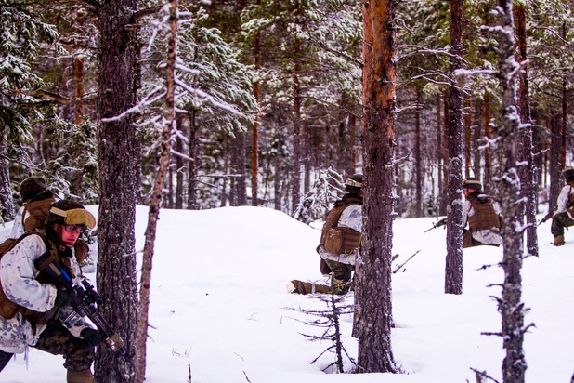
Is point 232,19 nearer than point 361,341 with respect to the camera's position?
No

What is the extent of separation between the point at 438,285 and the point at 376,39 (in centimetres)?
623

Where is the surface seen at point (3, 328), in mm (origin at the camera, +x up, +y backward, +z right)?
(-1181, -5117, -2430)

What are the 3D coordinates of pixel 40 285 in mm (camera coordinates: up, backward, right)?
(-808, -5081, -2093)

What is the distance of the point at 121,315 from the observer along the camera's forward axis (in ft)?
18.1

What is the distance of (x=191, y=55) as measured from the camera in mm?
12697

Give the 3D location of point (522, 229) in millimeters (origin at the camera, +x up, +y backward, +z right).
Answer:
(-241, -3689, 1511)

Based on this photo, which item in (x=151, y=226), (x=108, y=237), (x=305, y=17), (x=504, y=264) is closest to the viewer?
(x=504, y=264)

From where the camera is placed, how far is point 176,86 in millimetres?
4675

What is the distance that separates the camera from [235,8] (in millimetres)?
22081

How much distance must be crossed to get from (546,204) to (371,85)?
29436mm

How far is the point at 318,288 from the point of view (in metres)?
8.02

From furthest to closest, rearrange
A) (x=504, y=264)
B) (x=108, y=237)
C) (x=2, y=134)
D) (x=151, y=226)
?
(x=2, y=134) > (x=108, y=237) > (x=151, y=226) > (x=504, y=264)

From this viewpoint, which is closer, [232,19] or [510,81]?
[510,81]

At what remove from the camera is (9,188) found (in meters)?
13.8

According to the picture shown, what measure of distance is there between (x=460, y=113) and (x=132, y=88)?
19.0 ft

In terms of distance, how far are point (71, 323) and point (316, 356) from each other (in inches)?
120

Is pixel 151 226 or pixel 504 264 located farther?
pixel 151 226

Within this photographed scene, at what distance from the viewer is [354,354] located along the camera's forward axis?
6.88 meters

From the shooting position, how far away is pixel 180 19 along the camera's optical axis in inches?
186

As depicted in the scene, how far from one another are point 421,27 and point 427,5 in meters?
2.35

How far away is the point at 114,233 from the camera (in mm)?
5454

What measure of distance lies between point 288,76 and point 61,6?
843cm
